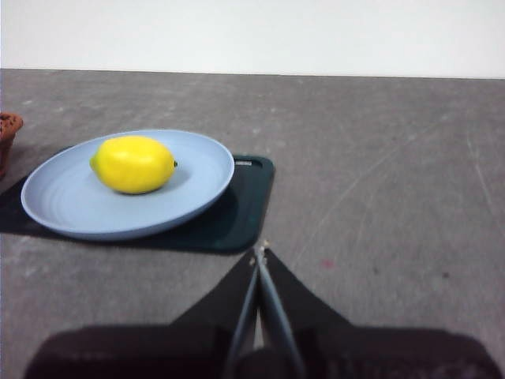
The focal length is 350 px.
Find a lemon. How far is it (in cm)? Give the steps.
Position in the image: (132, 163)
Edge pixels: (133, 136), (133, 193)
Size in the image = 193 - 136 = 57 px
Real size ~ 5.6 cm
Distance = focal length * real size / size in the image = 350 * 5.6 / 57 = 34.4 cm
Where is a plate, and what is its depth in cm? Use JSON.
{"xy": [55, 205], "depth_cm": 33.9}
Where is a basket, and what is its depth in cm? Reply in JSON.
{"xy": [9, 127], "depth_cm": 37.9}
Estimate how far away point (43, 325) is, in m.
0.247
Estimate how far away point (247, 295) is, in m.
0.094
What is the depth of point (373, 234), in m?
0.318
